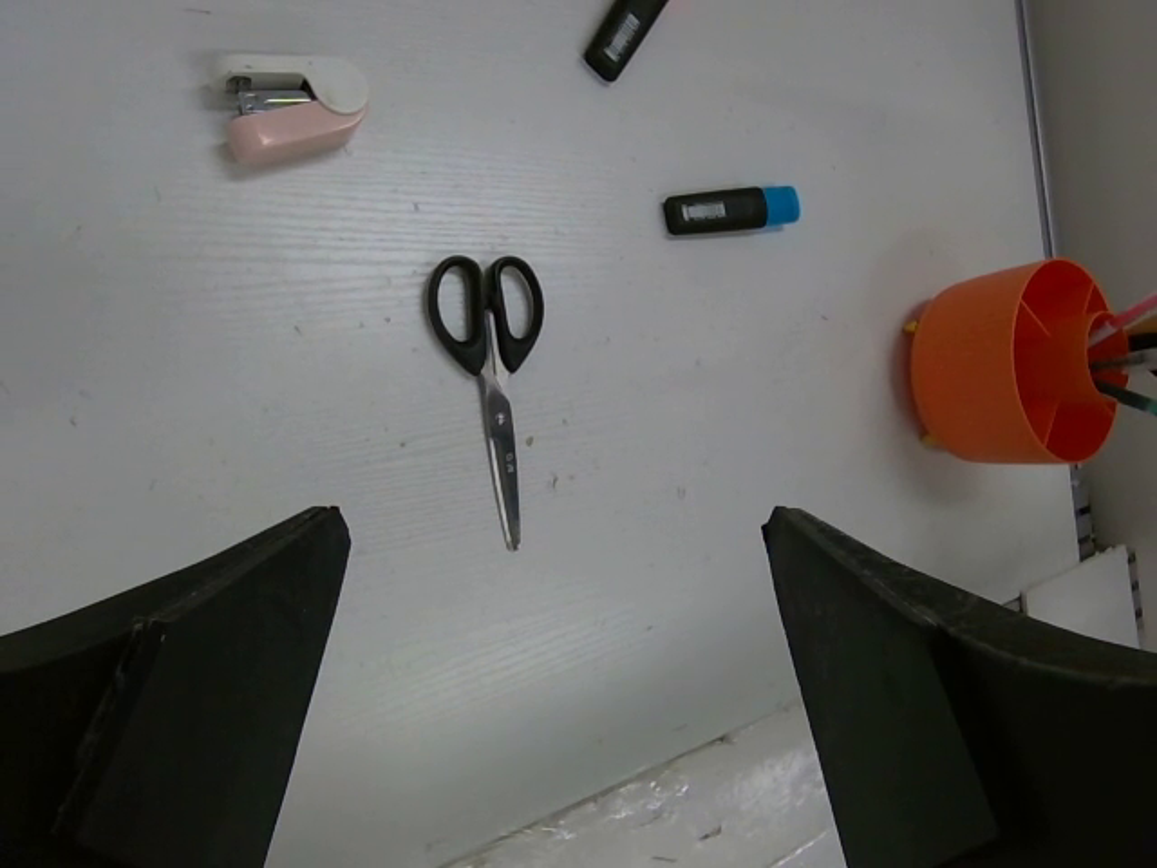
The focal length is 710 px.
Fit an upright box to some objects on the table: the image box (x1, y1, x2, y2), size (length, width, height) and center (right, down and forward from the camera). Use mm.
pink white stapler: [213, 54, 369, 166], [62, 45, 26], [-129, -144, 324] mm
black highlighter: [663, 186, 801, 237], [104, 26, 17], [100, -144, 459] mm

